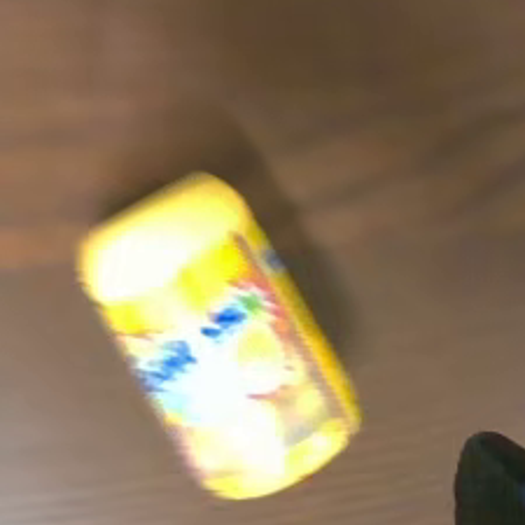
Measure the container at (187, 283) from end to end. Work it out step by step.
Real size ≈ 9.5 cm
Edges: (139, 204), (300, 477)
Apparent size = √((300 - 139)² + (477 - 204)²) = 317 px
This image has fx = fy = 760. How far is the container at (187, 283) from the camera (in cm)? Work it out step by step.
Depth = focal length · real size / apparent size = 760 · 9.5 / 317 = 22.8 cm
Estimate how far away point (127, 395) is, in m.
0.273
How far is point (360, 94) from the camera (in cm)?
29.6
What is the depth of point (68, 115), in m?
0.281
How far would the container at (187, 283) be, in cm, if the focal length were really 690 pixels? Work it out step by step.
Depth = focal length · real size / apparent size = 690 · 9.5 / 317 = 20.7 cm
